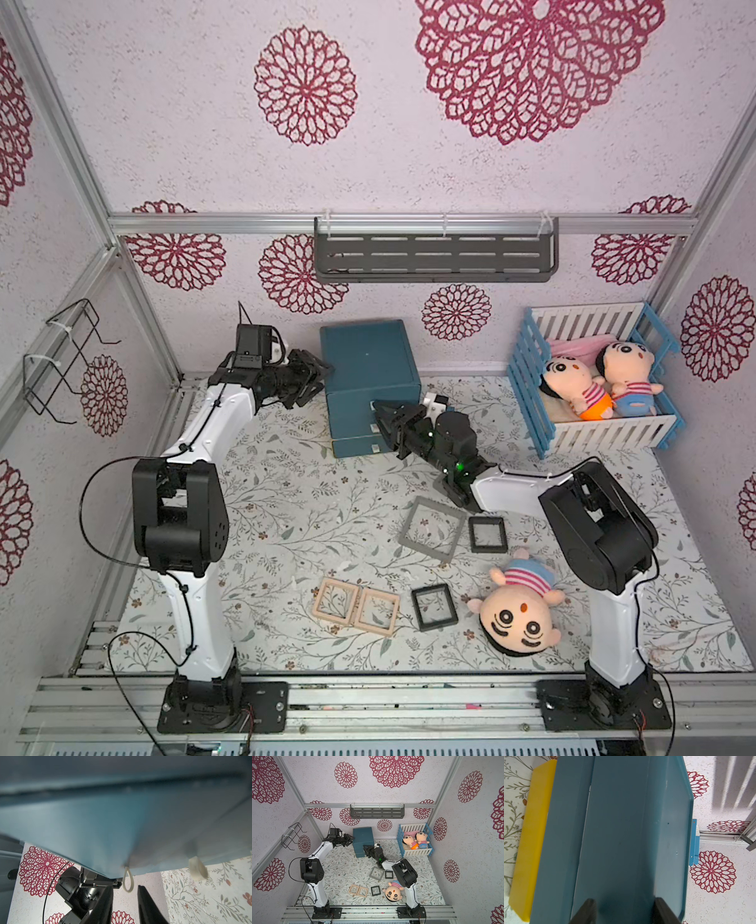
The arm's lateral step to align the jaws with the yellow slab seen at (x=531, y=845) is 12.5 cm left.
